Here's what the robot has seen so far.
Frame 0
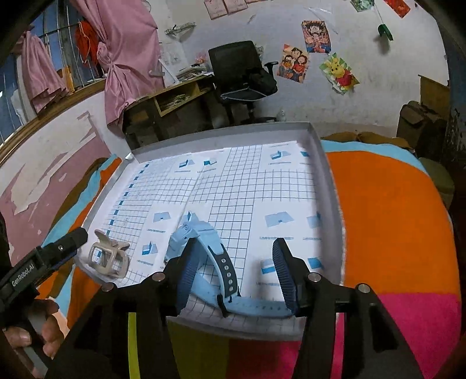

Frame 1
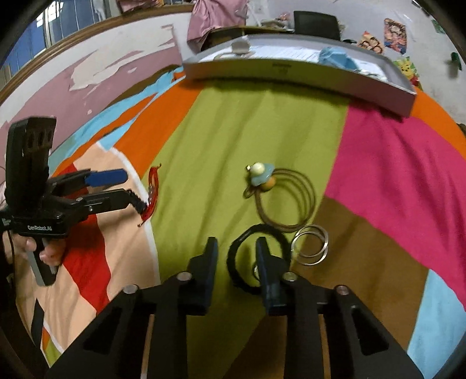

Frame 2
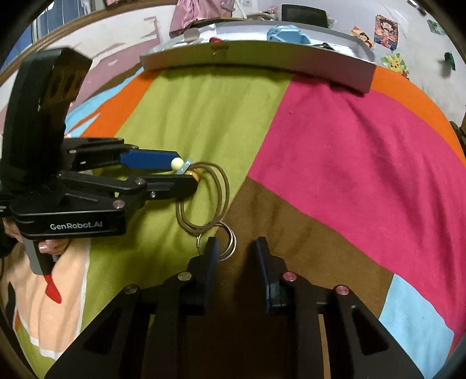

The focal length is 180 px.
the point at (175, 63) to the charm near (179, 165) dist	0.171 m
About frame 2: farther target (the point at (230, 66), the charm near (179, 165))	the point at (230, 66)
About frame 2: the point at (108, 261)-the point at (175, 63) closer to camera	the point at (108, 261)
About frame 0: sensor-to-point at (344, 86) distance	1.261 m
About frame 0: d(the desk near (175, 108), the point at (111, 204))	0.939 m
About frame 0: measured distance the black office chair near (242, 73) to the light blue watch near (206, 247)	1.580 m
